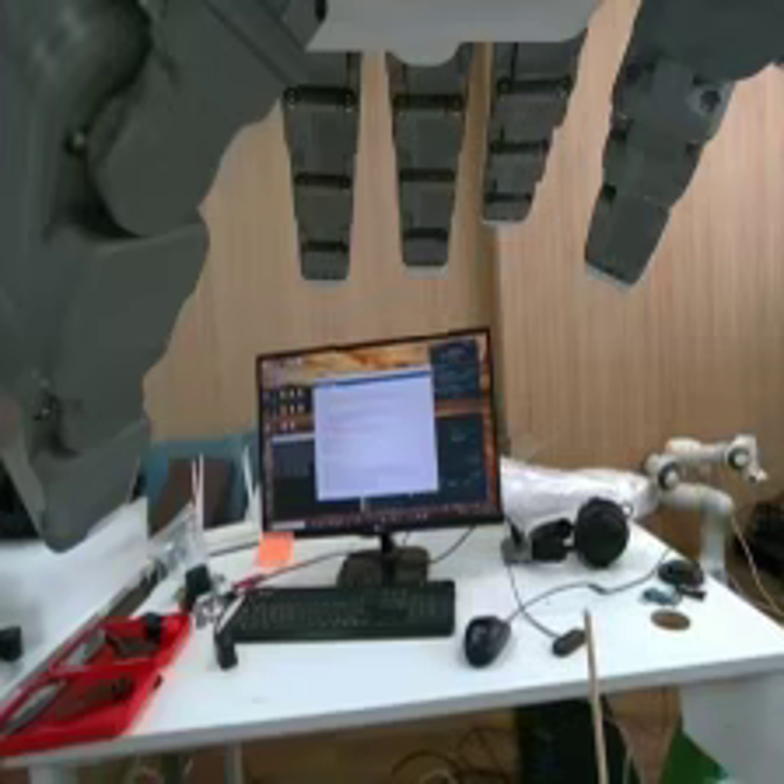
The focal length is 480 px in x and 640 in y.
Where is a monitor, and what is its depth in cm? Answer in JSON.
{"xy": [376, 439], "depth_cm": 105.4}
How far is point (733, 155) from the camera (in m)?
2.561
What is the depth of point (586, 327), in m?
2.512
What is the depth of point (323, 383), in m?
1.078
